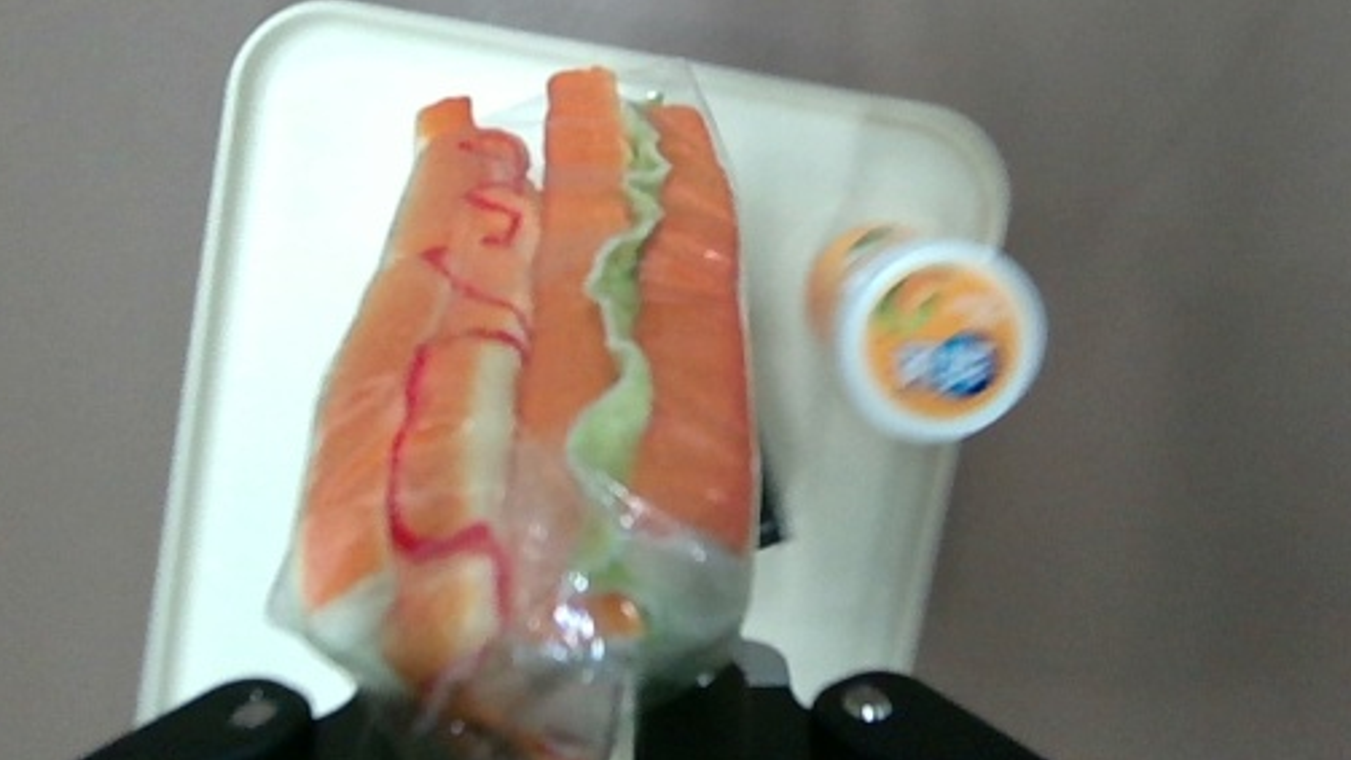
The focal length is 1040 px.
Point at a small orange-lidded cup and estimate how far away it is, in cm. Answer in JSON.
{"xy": [927, 339], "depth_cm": 28.3}
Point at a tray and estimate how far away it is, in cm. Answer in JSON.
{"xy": [291, 202], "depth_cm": 36.1}
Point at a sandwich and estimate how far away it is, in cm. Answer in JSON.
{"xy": [533, 363], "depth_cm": 11.3}
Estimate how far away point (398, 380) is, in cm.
11.5
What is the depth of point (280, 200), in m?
0.360
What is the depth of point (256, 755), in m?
0.098
